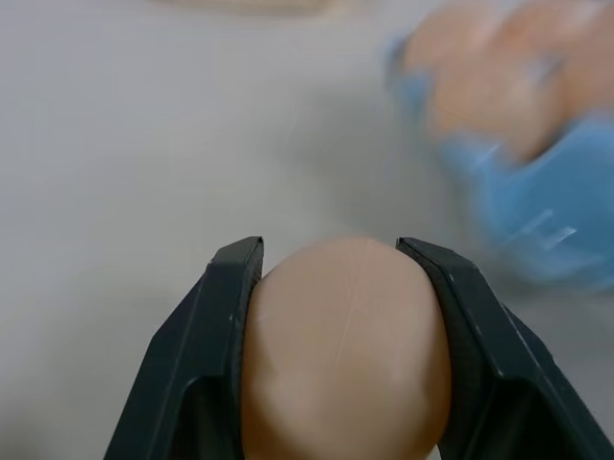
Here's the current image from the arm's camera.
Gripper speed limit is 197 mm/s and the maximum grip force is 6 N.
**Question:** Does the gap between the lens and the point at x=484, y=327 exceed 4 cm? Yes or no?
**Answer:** yes

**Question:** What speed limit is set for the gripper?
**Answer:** 197 mm/s

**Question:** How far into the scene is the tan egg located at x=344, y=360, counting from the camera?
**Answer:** 6.5 cm

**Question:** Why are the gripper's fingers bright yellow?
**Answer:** They aren't yellow; they're black.

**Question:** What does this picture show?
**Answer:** A gripper holds a tan, egg-like object above a pale surface, with a blurry container of similar objects at the upper right.

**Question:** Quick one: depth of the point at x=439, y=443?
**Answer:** 7.0 cm

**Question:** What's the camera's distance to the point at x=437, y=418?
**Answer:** 6.5 cm

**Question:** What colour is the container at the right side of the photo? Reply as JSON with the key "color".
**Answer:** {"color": "blue"}

